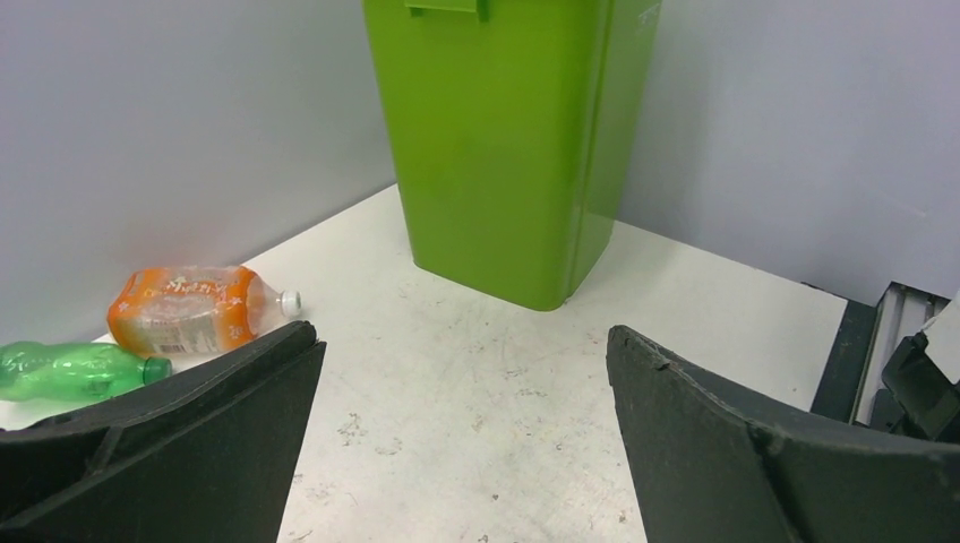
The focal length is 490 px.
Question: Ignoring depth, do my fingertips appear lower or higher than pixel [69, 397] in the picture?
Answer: higher

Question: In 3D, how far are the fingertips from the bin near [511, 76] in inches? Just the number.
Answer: 13.9

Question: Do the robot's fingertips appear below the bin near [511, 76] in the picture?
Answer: yes

